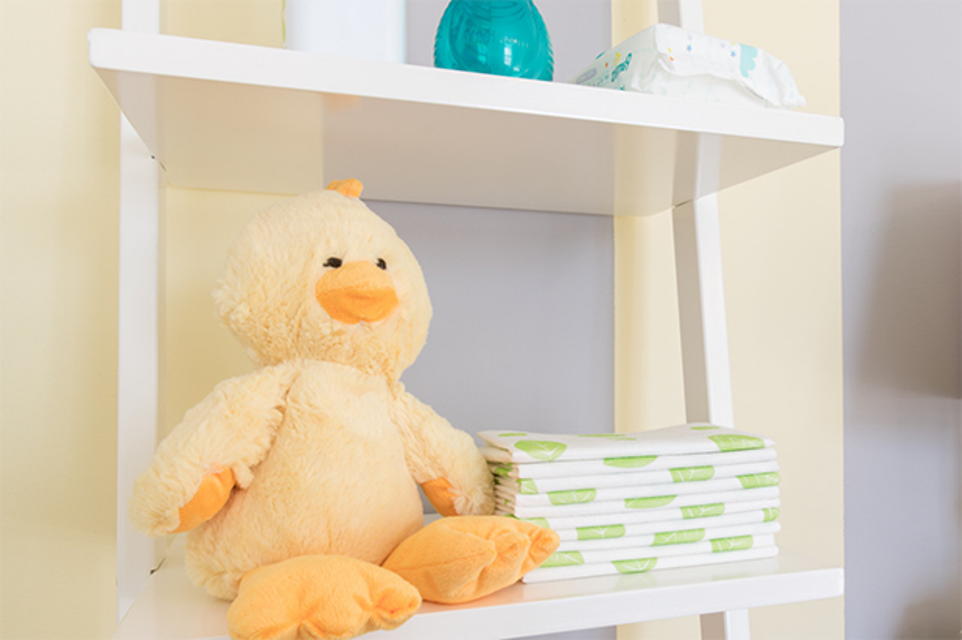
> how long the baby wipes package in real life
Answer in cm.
16.5 cm
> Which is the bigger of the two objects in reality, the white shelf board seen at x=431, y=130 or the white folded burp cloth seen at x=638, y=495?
The white shelf board
